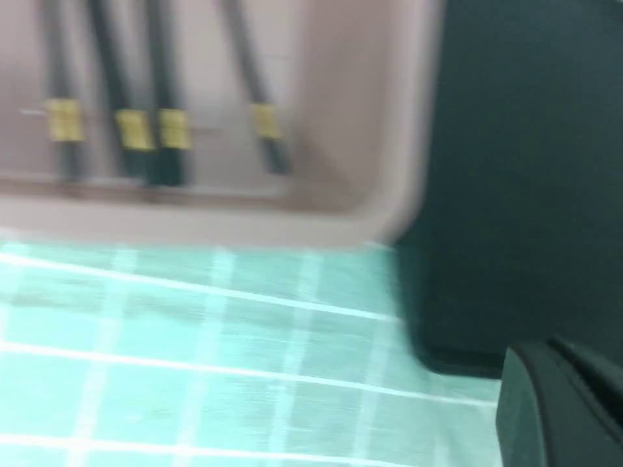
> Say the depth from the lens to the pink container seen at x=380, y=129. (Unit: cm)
26.1
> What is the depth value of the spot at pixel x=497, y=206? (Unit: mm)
365
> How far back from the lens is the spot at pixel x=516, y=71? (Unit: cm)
37.5
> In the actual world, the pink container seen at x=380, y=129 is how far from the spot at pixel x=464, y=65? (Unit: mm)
131
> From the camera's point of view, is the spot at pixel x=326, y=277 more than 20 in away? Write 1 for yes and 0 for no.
0
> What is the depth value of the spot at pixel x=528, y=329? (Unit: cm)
36.4
